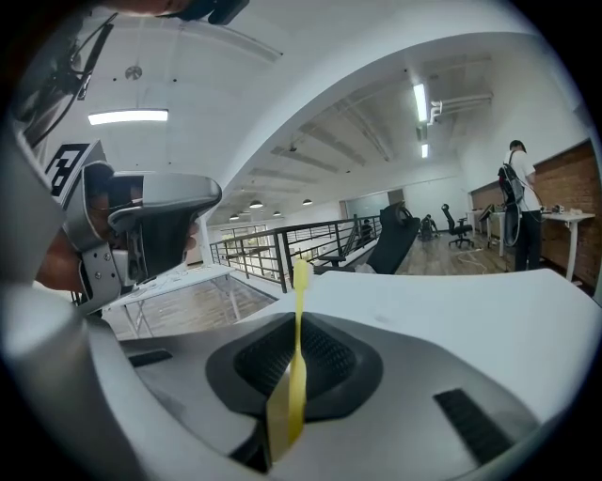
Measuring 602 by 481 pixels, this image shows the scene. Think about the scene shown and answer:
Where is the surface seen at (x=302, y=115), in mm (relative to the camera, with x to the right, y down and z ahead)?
(18, -1203, 1108)

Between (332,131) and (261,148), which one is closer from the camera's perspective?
(261,148)

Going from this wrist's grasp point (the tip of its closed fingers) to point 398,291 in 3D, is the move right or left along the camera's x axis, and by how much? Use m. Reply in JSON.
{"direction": "right", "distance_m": 0.241}

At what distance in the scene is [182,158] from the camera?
2.736 metres

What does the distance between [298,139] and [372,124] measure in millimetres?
1886

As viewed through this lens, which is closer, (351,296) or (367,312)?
(367,312)

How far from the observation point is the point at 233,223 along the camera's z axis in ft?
18.466

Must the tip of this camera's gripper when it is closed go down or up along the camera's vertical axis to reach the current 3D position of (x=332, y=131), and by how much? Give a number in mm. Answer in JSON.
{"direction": "up", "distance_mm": 2792}

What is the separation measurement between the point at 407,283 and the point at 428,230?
4.709 metres

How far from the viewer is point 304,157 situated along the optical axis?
4.233 m

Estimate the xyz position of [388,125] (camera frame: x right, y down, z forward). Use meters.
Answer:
(2.205, -2.859, 2.626)

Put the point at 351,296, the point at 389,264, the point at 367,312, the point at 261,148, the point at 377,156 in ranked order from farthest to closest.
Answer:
the point at 377,156, the point at 261,148, the point at 389,264, the point at 351,296, the point at 367,312

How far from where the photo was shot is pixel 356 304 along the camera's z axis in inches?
11.33

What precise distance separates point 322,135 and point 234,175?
2.540 meters

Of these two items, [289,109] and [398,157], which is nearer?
[289,109]

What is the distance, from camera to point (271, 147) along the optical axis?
5.207 ft

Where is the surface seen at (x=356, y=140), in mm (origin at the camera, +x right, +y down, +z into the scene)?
(1600, -2870, 3455)

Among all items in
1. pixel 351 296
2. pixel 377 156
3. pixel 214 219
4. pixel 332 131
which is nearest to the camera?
pixel 351 296

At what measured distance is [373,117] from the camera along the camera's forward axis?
94.50 inches

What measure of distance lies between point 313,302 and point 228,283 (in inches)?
32.22

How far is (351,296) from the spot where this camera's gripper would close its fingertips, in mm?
270

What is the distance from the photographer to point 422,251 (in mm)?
2532

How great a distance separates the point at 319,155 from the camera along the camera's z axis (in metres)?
4.276

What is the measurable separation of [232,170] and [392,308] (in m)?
2.802

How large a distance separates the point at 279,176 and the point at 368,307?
5282 mm

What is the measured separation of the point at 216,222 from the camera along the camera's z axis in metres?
5.403

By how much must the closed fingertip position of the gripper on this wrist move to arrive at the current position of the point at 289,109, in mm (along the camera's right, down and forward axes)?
(-106, -1359, 1016)
